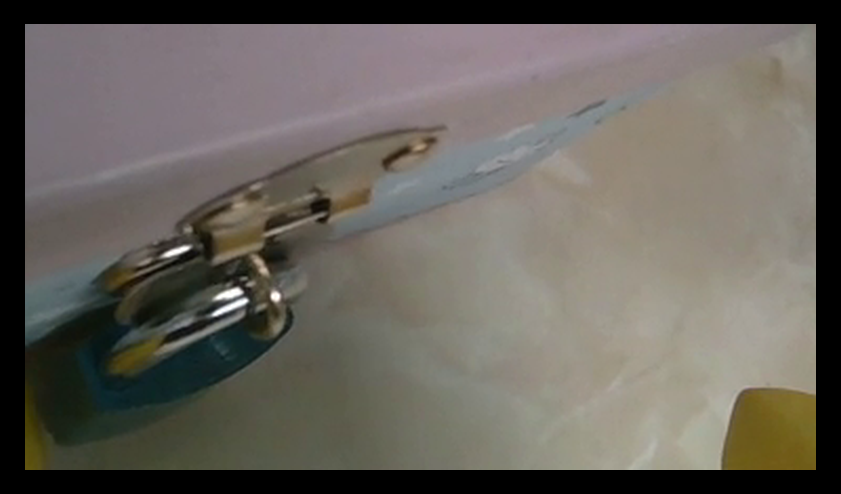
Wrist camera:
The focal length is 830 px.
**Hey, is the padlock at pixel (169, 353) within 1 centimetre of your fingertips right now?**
No

